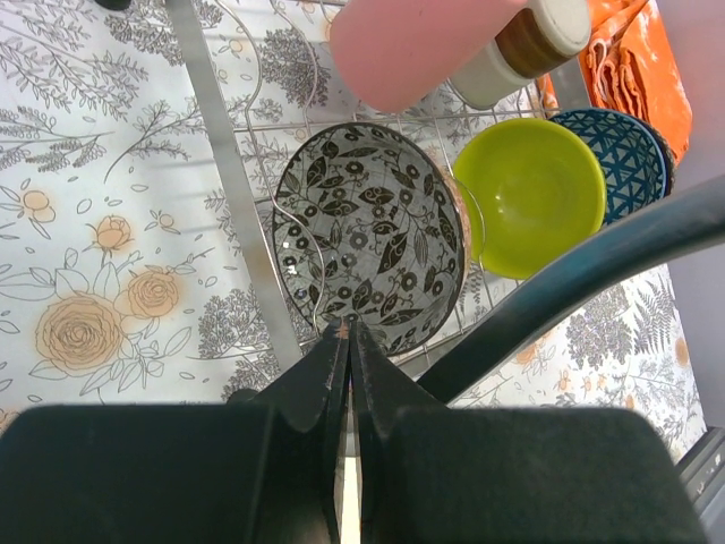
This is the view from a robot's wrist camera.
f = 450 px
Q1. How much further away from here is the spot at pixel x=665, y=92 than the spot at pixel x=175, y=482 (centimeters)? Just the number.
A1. 53.1

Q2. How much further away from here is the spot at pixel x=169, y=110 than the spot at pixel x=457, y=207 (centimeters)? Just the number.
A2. 6.4

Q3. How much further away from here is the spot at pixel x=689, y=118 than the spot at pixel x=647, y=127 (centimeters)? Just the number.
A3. 26.1

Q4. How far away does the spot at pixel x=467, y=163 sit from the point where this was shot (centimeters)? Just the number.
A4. 33.5

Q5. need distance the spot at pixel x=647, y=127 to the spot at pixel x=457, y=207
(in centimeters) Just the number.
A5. 21.7

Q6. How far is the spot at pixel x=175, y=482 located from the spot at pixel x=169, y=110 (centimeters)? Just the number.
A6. 28.6

